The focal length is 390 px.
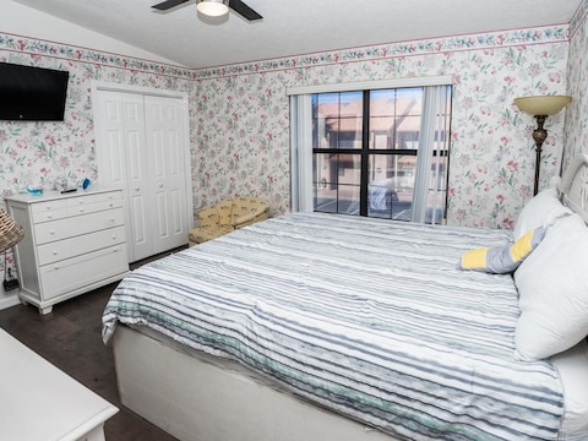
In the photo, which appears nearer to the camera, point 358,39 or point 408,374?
point 408,374

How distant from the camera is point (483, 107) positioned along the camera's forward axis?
11.4 feet

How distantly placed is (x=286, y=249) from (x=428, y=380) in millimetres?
1339

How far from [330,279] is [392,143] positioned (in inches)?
101

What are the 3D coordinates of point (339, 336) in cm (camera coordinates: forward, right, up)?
(143, 17, -43)

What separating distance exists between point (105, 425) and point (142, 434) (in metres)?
0.22

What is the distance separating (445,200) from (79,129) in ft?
12.2

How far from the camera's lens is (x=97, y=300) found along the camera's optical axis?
3561 millimetres

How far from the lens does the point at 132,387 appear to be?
209 centimetres

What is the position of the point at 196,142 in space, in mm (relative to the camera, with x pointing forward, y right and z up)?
(5228, -1304, 1043)

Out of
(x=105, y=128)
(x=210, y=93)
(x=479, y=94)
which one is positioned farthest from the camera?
(x=210, y=93)

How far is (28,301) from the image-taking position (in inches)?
135

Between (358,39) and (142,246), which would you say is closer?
(358,39)

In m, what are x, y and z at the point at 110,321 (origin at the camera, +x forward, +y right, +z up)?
(2.03, -0.95, -0.52)

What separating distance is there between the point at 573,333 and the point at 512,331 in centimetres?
24

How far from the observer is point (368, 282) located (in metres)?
1.88

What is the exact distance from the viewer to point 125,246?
3.95 metres

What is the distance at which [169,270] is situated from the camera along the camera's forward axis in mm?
2081

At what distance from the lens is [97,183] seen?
4130 mm

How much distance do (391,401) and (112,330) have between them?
1.48m

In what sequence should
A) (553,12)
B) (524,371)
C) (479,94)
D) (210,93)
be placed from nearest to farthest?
(524,371) < (553,12) < (479,94) < (210,93)

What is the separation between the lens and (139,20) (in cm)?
352
